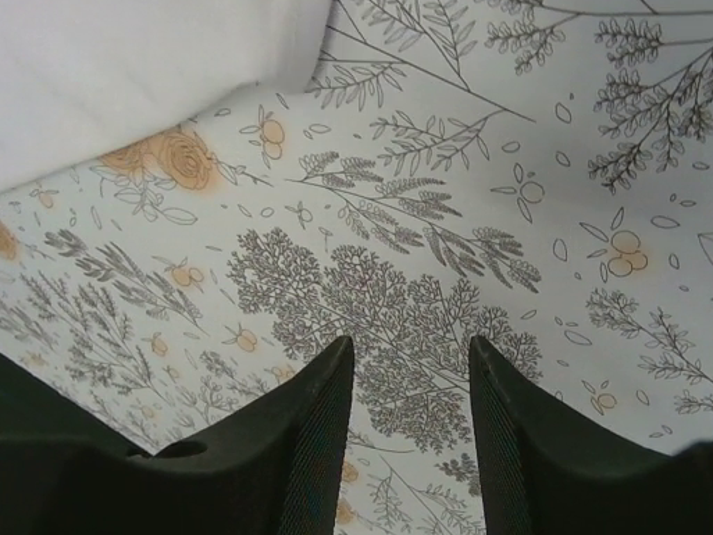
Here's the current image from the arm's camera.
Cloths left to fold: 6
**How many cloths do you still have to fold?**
6 cloths

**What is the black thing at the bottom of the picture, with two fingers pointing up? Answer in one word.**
gripper

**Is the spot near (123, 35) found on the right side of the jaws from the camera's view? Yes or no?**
no

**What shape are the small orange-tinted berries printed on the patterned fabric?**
round

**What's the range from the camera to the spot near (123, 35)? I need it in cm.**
22.4 centimeters

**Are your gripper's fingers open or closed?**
open

